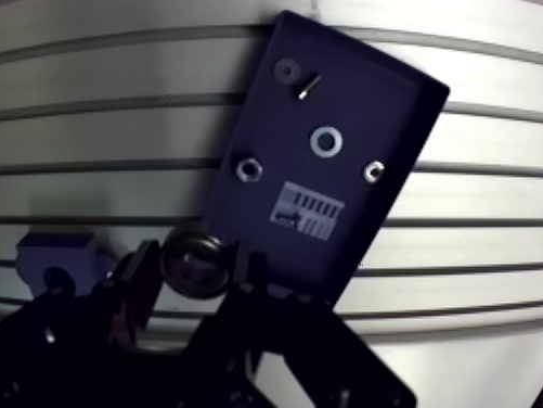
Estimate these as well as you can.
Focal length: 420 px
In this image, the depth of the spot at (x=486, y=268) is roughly 36.0 centimeters.
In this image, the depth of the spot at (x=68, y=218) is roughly 34.5 centimeters.
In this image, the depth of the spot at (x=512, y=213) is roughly 33.0 centimeters.
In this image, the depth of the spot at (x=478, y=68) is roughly 27.9 centimeters.
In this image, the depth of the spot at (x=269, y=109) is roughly 29.2 centimeters.
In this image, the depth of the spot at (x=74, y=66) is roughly 28.1 centimeters.
